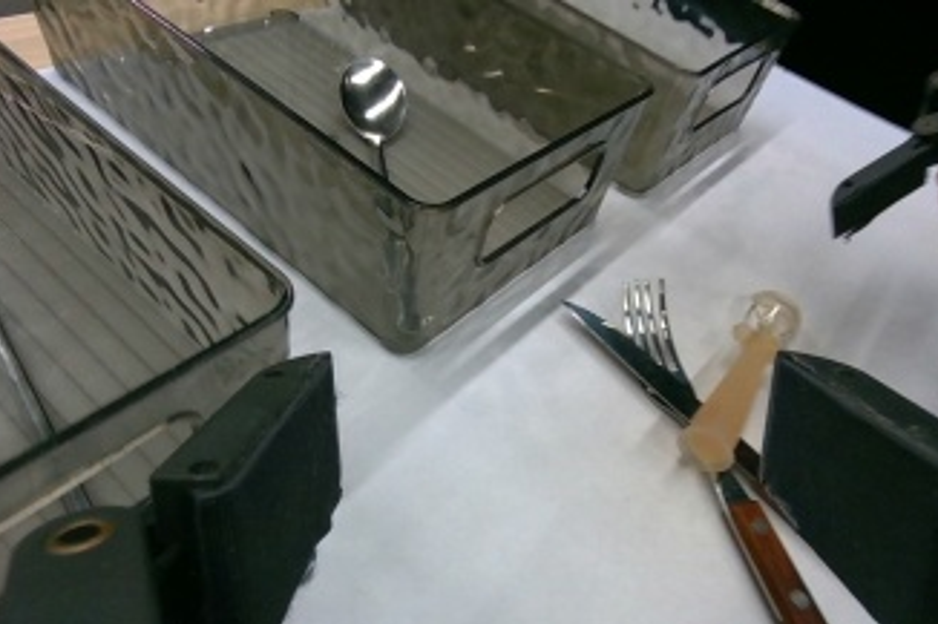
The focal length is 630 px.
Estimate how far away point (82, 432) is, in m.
0.13
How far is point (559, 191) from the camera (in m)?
0.34
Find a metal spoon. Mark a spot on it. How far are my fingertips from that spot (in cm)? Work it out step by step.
Where the fingertips would meet: pixel (556, 386), depth: about 11.4 cm
Metal spoon: pixel (375, 90), depth: about 32.4 cm
Forward = object depth - fingertip depth = 32.4 - 11.4 = 21.0 cm
Right of the fingertips: about -7.6 cm
Down from the fingertips: about -14.0 cm
Total distance = sqrt(forward^2 + right^2 + down^2) = sqrt(21.0^2 + (-7.6)^2 + (-14.0)^2) = 26.4 cm
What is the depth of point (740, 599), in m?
0.21
